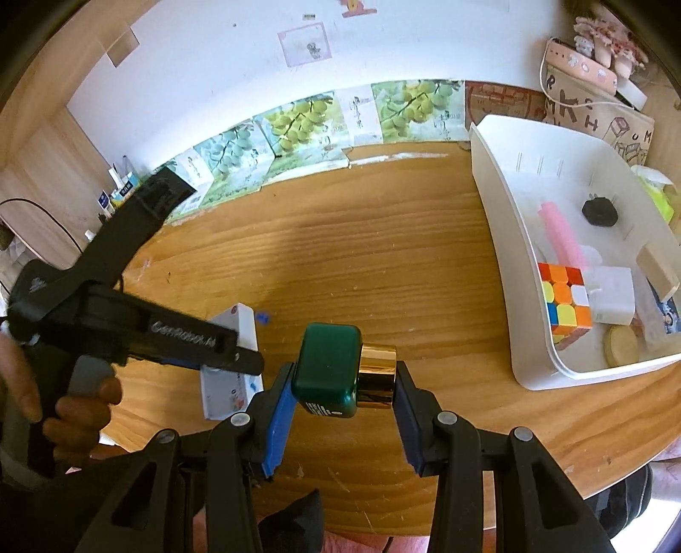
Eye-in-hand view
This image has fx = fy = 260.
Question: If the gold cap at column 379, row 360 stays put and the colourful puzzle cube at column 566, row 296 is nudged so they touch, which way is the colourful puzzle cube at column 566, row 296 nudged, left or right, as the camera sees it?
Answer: left

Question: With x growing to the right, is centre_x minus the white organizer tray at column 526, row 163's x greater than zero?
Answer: no

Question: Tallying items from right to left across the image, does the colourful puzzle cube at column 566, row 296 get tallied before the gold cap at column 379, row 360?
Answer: yes

